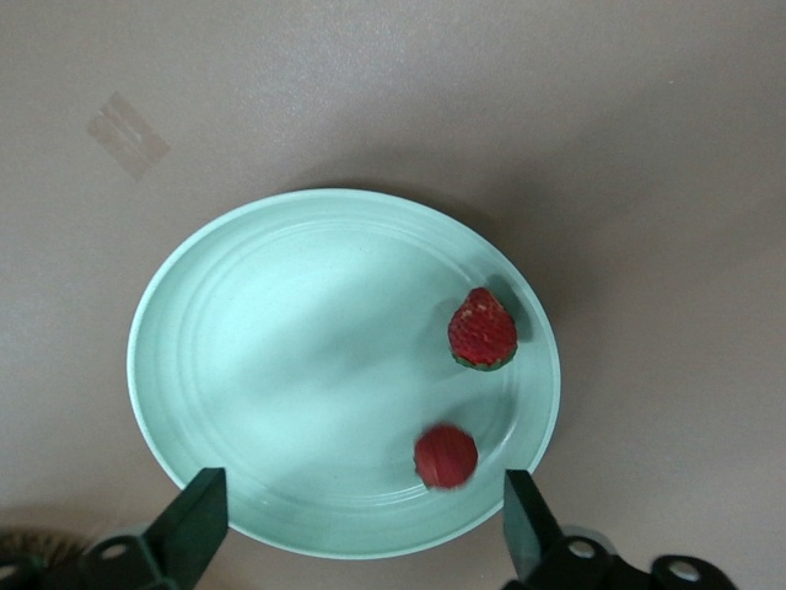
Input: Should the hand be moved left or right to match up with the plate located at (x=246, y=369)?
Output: Easy: left.
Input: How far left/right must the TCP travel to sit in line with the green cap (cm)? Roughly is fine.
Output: 5cm right, more or less.
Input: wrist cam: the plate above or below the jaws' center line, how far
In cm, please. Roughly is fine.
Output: 2cm up relative to the gripper axis.
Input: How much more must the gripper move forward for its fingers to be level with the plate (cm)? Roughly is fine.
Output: About 7cm along the axis.
